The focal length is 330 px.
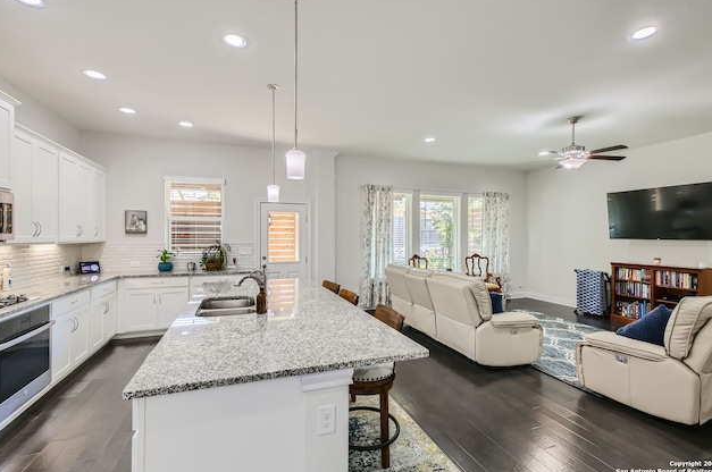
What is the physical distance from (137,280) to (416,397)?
4.00 m

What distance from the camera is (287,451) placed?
1.50 m

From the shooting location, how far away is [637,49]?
2603 mm

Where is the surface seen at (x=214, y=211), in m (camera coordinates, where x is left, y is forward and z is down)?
(2.32, 5.47, -0.40)

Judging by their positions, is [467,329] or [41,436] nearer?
[41,436]

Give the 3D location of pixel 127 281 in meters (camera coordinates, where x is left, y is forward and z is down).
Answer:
(3.13, 4.60, 0.63)

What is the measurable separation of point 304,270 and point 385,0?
14.8 feet

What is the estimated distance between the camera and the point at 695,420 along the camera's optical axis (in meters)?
2.45

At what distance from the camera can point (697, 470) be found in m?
2.10

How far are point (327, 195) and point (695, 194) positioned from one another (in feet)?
18.3

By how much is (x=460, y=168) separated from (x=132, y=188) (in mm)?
6143

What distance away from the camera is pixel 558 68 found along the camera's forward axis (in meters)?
2.95

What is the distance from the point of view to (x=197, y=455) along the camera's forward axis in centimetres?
138

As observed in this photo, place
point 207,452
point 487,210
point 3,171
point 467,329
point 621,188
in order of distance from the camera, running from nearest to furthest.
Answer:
1. point 207,452
2. point 3,171
3. point 467,329
4. point 621,188
5. point 487,210

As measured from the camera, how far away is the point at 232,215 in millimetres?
5533

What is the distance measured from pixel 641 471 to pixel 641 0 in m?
2.95

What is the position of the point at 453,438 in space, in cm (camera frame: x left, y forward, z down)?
(-72, 244, 148)

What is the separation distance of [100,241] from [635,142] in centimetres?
832

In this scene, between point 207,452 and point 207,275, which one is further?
point 207,275

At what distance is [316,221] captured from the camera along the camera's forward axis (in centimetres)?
596

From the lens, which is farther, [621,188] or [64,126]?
[621,188]

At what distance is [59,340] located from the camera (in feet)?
10.5

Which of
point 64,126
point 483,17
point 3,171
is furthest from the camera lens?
point 64,126
